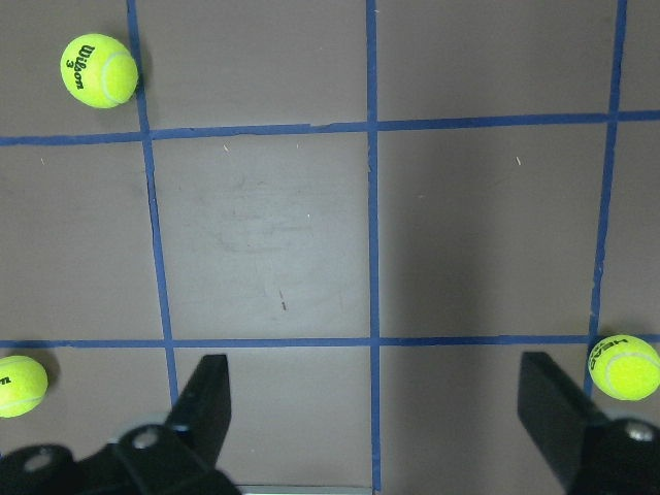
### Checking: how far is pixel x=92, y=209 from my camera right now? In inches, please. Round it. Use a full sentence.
The distance from the camera to pixel x=92, y=209 comes out to 21 inches.

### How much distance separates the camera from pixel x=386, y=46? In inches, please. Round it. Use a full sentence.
From where the picture was taken, pixel x=386, y=46 is about 19 inches away.

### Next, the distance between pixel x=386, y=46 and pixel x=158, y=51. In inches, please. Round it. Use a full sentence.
The estimated distance from pixel x=158, y=51 to pixel x=386, y=46 is 9 inches.

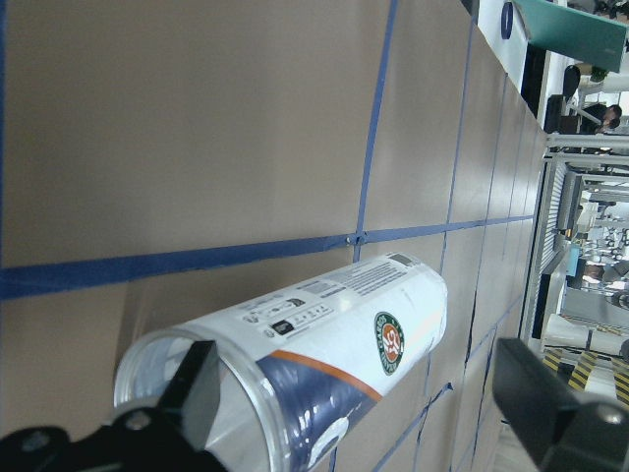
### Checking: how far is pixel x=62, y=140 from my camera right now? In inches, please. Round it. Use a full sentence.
The distance from the camera to pixel x=62, y=140 comes out to 6 inches.

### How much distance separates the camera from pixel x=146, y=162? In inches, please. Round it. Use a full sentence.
From where the picture was taken, pixel x=146, y=162 is about 7 inches away.

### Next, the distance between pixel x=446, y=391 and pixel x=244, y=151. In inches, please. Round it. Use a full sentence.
The estimated distance from pixel x=244, y=151 to pixel x=446, y=391 is 23 inches.

